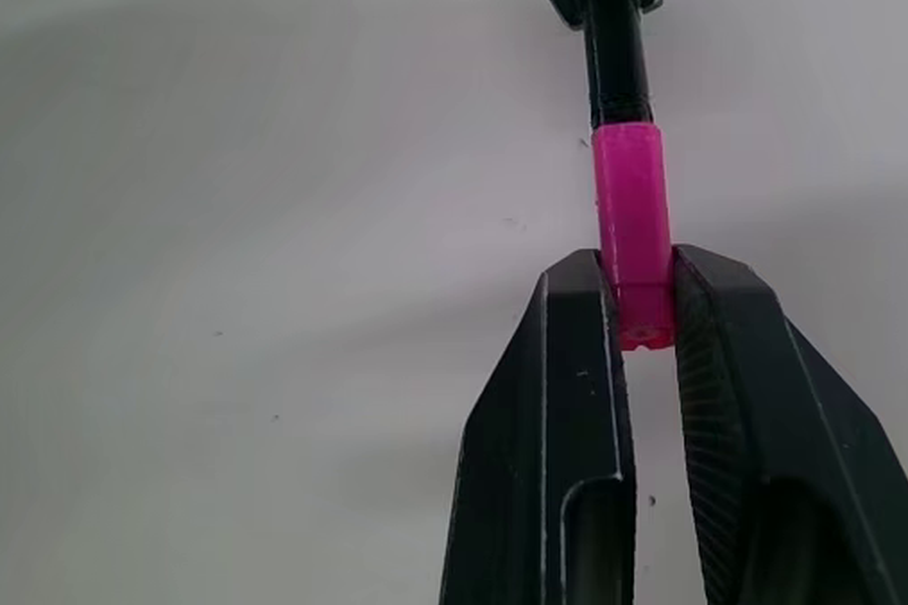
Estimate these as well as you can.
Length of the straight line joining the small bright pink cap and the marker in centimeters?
2.1 centimetres
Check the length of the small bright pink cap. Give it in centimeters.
3.2 centimetres
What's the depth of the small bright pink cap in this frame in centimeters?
9.9 centimetres
